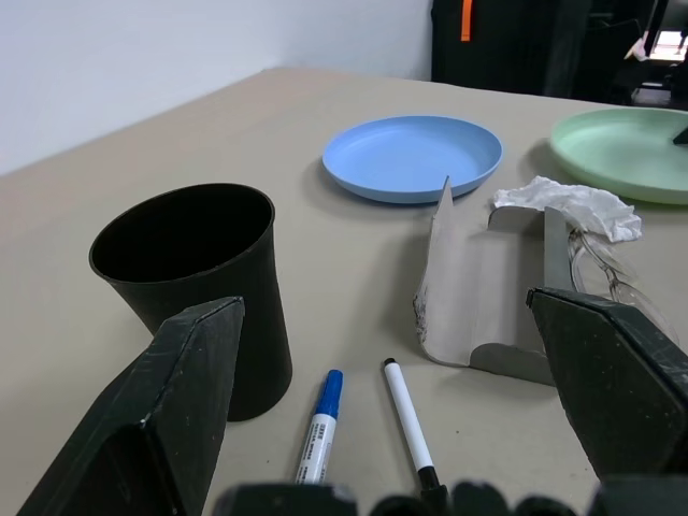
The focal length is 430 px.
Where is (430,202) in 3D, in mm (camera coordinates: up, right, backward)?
(55, 82, -400)

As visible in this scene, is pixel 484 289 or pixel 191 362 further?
pixel 484 289

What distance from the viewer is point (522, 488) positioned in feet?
0.67

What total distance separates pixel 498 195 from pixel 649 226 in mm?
122

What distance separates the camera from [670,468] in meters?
0.06

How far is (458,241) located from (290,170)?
21.7 cm

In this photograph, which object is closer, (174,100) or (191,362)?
(191,362)

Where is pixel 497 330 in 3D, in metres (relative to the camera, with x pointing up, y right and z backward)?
(-0.043, 0.094, -0.259)

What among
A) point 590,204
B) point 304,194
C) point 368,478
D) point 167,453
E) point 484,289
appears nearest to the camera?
point 167,453

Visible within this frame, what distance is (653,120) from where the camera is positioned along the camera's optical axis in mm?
488

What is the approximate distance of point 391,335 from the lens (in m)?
0.28

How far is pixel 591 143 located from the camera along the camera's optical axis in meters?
0.47

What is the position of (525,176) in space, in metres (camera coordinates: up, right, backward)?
(0.085, 0.182, -0.424)

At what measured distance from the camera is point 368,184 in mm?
428

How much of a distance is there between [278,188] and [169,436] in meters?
0.40

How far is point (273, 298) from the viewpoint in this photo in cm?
20.5

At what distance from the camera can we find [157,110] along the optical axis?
0.72 metres

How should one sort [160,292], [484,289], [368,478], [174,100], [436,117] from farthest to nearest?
[174,100]
[436,117]
[484,289]
[368,478]
[160,292]

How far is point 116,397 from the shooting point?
62mm

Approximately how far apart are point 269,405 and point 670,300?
0.27 metres

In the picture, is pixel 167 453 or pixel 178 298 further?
pixel 178 298

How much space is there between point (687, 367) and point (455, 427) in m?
0.18
